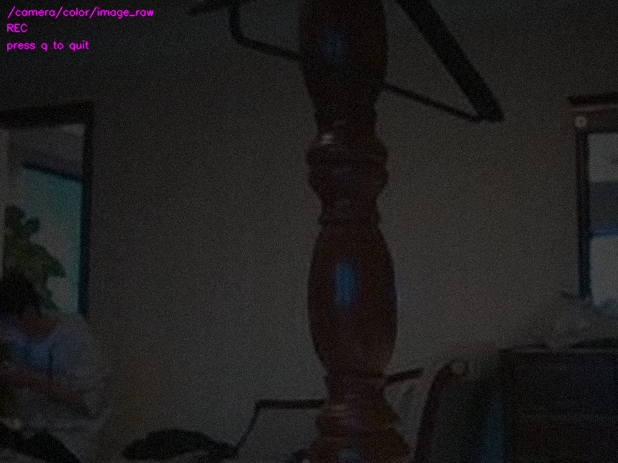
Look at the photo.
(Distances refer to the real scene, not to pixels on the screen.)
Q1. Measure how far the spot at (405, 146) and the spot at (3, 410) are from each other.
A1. 2.00 m

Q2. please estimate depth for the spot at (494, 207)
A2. 3.86 m

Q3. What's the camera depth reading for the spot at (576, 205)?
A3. 3.72 m

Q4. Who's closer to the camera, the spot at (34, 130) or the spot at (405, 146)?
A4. the spot at (405, 146)

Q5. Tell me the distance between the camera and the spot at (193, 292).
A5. 4.40 m

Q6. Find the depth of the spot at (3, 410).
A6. 3.83 m

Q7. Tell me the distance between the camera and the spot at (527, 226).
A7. 3.79 m

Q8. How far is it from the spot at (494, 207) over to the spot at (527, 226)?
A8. 0.16 m

